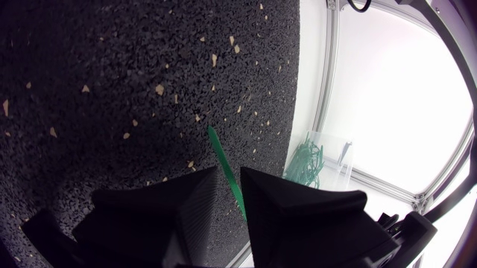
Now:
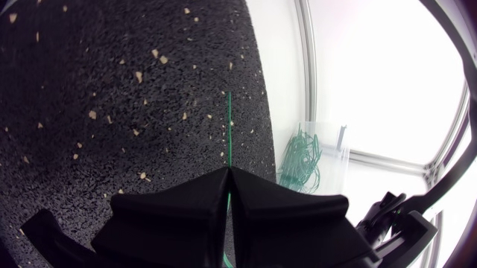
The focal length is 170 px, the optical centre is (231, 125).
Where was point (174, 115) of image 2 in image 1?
[232, 106]
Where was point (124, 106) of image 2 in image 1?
[193, 88]
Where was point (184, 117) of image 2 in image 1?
[238, 111]
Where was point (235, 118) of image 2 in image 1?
[271, 119]
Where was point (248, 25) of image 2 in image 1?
[297, 33]
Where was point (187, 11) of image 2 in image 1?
[261, 7]
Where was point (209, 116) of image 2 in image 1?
[255, 113]
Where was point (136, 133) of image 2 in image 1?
[197, 119]
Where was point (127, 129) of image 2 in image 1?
[190, 113]
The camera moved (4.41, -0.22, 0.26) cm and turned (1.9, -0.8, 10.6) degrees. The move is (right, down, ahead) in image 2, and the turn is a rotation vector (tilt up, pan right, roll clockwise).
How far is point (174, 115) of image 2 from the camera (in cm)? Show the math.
Same point in image 1: (232, 106)
Lens distortion: small
Without the rotation = (232, 106) rotated by (-1.9, 0.8, -10.6) degrees = (231, 112)
Shift in x = 231 - 174 = 57 px
Pixels from centre = 231 - 231 = 0 px
Depth = (focal length · move right - pixels from centre · move ahead) / shift = (170 · 4.41 - 0 · 0.26) / 57 = (749.7 - 0) / 57 = 749.7 / 57 = 13.2 cm
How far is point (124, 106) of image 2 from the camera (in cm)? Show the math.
Same point in image 1: (193, 88)
Lens distortion: too large to triangulate
Depth by eye ≈ 9.0 cm
